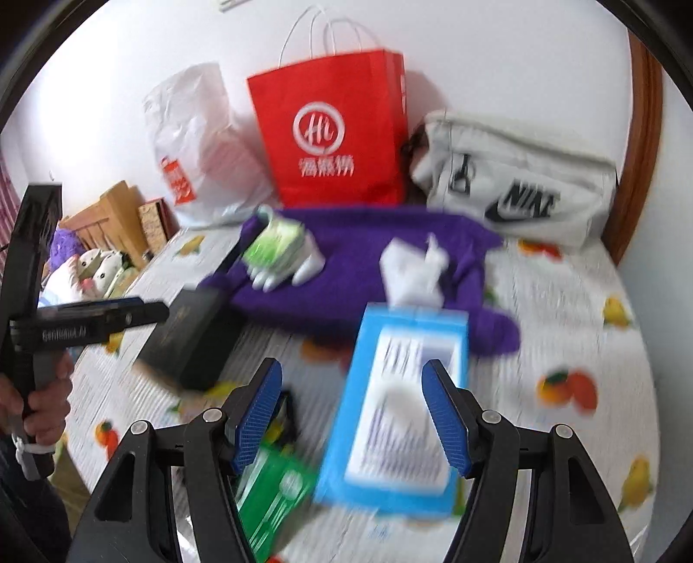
Given pixel (405,210) and pixel (459,319), the farther one from the lens is pixel (405,210).
Given pixel (391,340) and the blue box at (403,416), the farther one from the lens is pixel (391,340).
Given the green packet at (277,498) and pixel (426,234), the farther one from the lens is pixel (426,234).
Given pixel (228,328) and pixel (330,244), the farther one from the lens is pixel (330,244).
